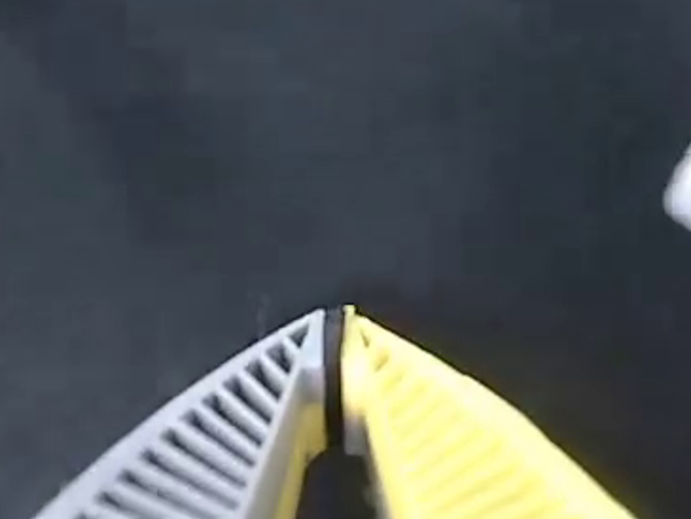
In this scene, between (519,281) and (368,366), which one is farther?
(519,281)

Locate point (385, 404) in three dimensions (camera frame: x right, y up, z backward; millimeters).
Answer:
(5, -18, -109)

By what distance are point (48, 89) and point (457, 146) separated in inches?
3.10

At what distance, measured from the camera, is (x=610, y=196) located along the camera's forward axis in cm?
14.7

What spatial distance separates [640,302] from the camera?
139 mm

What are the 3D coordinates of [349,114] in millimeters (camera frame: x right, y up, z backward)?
(1, 27, -158)

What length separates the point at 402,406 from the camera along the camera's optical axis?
4.27 inches

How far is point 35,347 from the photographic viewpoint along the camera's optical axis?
14.5 cm

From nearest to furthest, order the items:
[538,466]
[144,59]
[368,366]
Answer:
[538,466]
[368,366]
[144,59]

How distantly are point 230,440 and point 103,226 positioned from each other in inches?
2.47

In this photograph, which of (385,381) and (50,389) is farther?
(50,389)

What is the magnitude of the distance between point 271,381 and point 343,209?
43 mm

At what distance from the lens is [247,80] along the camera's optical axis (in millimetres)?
162

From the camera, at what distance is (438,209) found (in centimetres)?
14.9

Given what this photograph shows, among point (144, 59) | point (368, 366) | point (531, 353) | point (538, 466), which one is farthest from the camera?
point (144, 59)

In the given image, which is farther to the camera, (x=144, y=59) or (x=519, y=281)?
(x=144, y=59)

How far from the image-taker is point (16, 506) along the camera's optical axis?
0.14 meters

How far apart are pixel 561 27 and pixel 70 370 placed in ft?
0.35

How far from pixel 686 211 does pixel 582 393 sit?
0.04m

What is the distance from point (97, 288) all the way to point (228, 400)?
0.05 meters

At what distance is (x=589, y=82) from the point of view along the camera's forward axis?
0.513ft

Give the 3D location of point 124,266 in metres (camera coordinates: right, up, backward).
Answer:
(-0.038, -0.001, -0.149)

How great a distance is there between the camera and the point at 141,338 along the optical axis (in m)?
0.14
